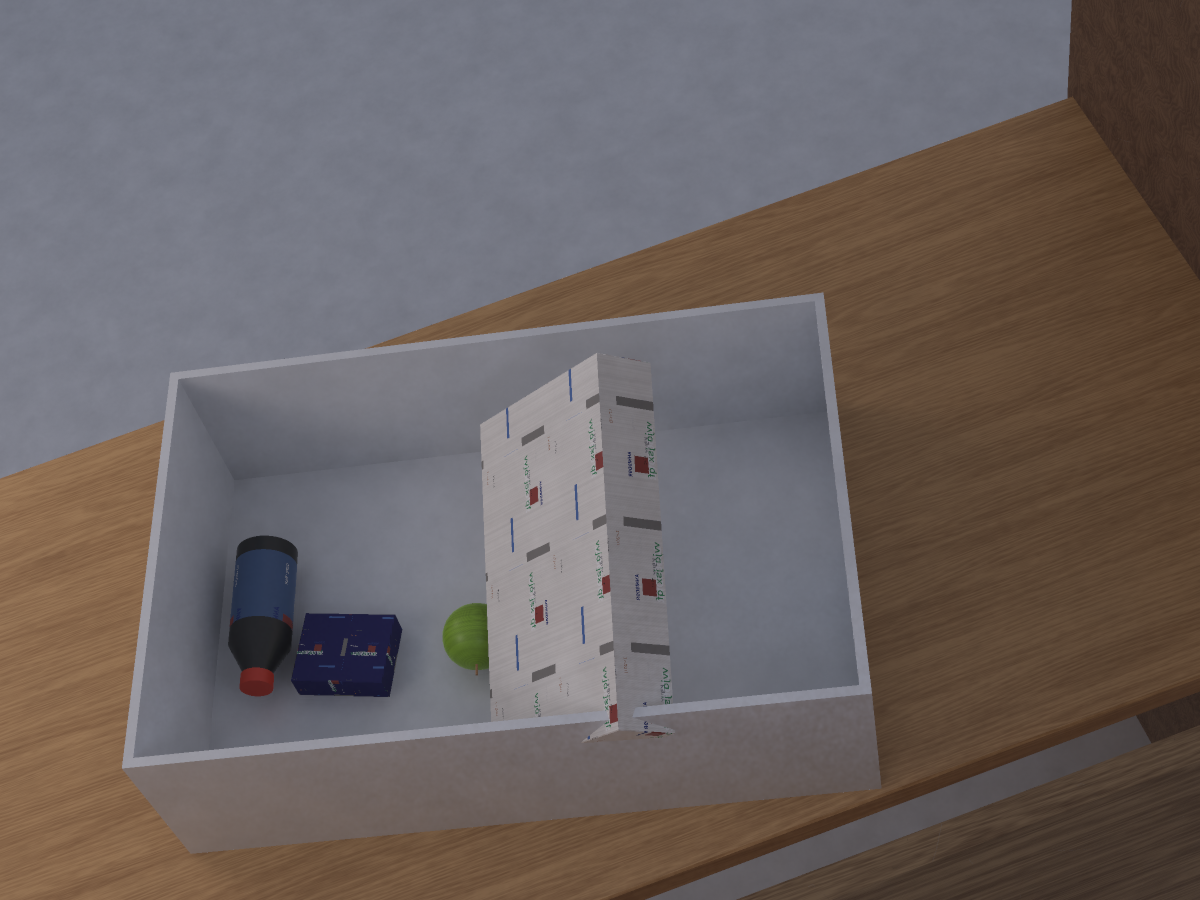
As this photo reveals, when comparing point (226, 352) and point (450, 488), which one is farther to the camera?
point (226, 352)

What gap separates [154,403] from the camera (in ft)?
10.663

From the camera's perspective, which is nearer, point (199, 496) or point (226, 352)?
point (199, 496)

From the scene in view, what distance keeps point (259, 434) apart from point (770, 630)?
0.523 m

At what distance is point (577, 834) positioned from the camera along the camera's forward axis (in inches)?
66.07

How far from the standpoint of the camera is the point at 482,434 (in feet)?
5.828

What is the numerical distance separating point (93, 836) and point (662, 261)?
78.9 cm

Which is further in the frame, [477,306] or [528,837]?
[477,306]

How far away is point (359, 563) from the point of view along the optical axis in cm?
186.8

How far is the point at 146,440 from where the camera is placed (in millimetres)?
1999

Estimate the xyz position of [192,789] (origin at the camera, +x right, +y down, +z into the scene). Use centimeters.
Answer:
(-33.4, 27.8, 162.3)

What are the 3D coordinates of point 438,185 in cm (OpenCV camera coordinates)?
(-28.0, -45.8, 343.0)

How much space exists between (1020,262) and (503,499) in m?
0.592

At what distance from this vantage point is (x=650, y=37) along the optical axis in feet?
11.665

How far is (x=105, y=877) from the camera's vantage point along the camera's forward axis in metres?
1.726

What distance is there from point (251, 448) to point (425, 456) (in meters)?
0.167

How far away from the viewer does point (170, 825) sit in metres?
1.678
